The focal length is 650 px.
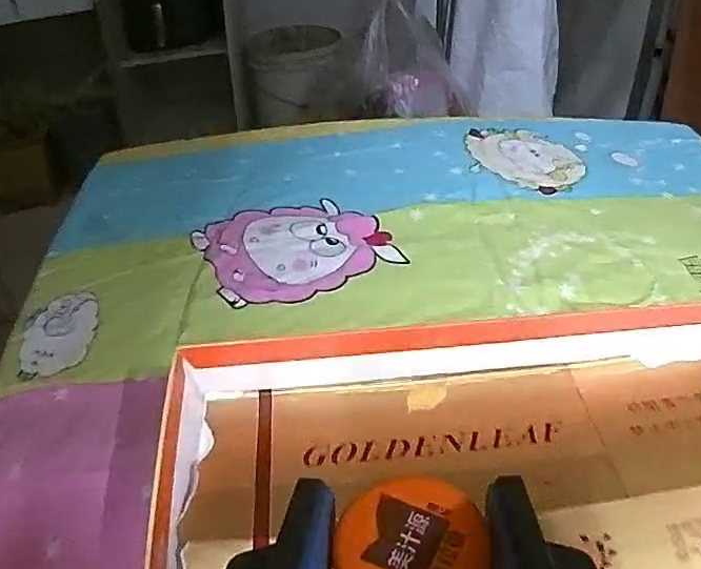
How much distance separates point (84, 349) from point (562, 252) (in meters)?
0.288

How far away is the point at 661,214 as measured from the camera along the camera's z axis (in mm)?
421

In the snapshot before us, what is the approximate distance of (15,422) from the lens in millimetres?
296

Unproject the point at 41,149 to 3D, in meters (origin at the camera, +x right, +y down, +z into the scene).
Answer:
(-0.863, -0.382, 1.631)

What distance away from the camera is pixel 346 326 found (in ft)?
1.122

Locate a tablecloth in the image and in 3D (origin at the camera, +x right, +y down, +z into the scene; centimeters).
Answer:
[526,237], at (11.1, -3.1, 39.8)

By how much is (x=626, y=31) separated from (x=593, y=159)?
3.348 ft

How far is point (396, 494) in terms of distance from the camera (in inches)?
4.53

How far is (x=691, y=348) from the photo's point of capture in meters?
0.302

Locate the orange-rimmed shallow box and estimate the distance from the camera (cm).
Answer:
(474, 337), 29.3 cm

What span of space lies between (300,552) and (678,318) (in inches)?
10.57

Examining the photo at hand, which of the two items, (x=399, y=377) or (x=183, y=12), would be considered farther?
(x=183, y=12)

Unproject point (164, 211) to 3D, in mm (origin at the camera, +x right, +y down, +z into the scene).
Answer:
(-133, -52, 447)

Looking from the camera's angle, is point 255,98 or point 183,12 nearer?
point 183,12

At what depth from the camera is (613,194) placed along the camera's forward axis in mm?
442

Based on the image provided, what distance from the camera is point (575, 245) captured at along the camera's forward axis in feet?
1.285

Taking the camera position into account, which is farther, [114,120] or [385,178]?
[114,120]

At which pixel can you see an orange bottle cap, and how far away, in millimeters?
(411, 568), 105 millimeters

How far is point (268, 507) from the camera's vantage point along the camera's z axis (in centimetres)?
25.3

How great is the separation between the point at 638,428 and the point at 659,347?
0.053 metres
